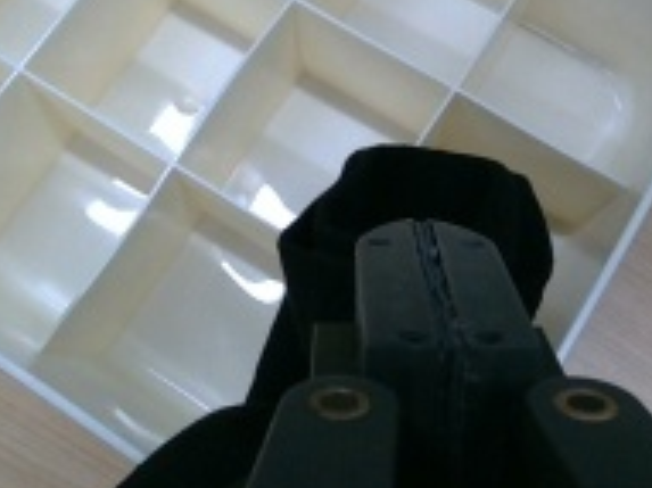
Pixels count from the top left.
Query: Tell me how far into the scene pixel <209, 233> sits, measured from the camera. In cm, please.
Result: 25.7 centimeters
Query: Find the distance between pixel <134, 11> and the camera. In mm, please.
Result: 261 millimeters
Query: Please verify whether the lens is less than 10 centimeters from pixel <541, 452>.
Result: Yep
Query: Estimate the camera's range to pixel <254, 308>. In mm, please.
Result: 251 millimeters
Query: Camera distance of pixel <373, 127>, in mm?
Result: 263 millimeters
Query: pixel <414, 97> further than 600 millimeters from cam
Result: Nope
